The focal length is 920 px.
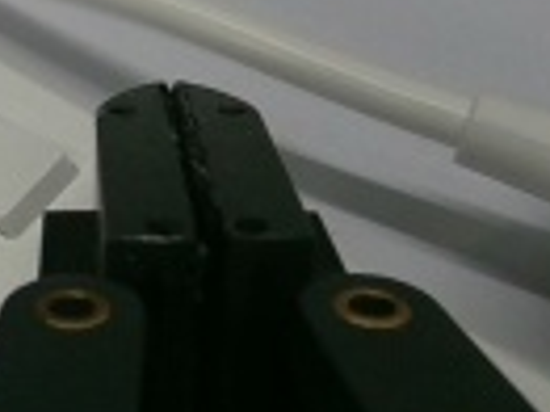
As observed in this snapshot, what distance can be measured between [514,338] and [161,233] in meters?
0.077

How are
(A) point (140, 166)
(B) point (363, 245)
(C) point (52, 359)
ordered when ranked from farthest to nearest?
(B) point (363, 245), (A) point (140, 166), (C) point (52, 359)

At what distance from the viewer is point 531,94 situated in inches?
6.46

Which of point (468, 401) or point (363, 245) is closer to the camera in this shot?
point (468, 401)

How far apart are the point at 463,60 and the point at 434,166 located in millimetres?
23

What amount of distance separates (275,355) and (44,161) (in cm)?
5.5

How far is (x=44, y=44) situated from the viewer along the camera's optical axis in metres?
0.168

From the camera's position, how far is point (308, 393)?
72 millimetres

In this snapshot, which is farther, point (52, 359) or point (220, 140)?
point (220, 140)

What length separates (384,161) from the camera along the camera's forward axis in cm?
15.6

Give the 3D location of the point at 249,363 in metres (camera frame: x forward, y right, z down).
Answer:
(0.080, -0.002, 0.013)

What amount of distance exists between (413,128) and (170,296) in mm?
64

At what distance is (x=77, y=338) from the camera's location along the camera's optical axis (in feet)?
0.220

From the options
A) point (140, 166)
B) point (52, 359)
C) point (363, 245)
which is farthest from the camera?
point (363, 245)

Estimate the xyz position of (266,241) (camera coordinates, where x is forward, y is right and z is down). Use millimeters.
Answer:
(77, -1, 3)

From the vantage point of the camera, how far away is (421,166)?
15.6cm

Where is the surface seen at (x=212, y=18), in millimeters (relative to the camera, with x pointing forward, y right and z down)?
(139, -10, -28)

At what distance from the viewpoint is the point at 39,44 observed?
168mm

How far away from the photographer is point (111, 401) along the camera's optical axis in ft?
0.201

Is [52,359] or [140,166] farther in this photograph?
[140,166]

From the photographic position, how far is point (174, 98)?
108mm

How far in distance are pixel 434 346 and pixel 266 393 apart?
17 millimetres
